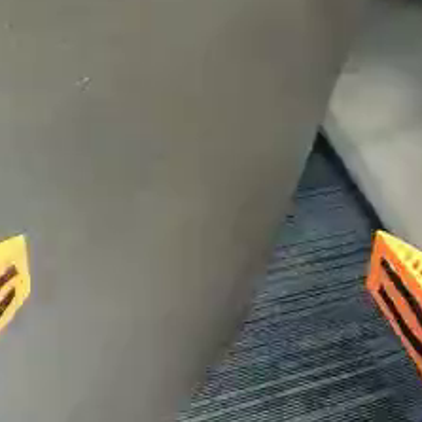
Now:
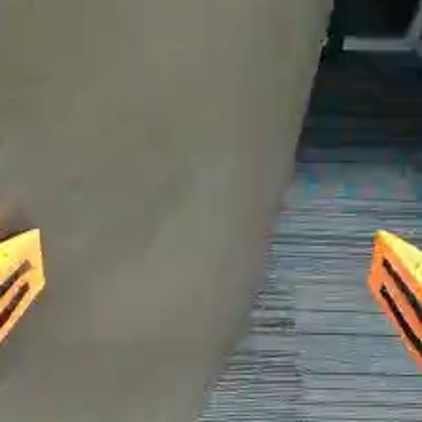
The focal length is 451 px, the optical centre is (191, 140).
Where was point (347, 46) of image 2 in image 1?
out of view
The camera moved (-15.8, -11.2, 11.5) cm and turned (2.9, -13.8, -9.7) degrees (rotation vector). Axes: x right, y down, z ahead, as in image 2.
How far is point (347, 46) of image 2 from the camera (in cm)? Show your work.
In image 1: out of view, so can't triangulate
Depth by eye ≈ 187.3 cm
